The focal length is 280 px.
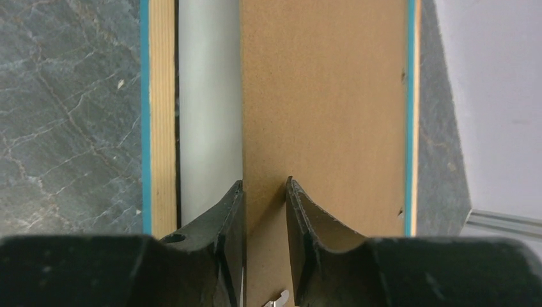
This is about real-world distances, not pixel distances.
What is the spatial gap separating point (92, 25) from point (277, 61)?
0.11 meters

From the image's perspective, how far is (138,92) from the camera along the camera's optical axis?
0.565 ft

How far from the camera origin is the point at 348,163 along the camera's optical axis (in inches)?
9.09

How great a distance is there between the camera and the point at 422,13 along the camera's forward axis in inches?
15.92

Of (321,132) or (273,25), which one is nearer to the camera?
(273,25)

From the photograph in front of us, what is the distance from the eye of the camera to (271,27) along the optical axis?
0.16 m

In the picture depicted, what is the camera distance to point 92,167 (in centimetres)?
15.8

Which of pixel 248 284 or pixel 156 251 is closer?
pixel 156 251

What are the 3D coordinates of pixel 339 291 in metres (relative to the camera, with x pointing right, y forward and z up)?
(0.013, 0.051, -0.025)

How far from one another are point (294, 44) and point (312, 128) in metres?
0.06

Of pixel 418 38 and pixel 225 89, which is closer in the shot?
pixel 225 89

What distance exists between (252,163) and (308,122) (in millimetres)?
61

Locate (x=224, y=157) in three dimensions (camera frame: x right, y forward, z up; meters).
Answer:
(-0.033, 0.205, -0.002)

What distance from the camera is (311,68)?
0.19 m

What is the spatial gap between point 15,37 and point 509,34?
571 millimetres

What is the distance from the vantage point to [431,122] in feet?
1.42

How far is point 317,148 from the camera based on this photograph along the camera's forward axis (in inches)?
7.61

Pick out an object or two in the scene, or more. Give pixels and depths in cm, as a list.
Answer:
- pale strip [208, 109]: 19.6 cm
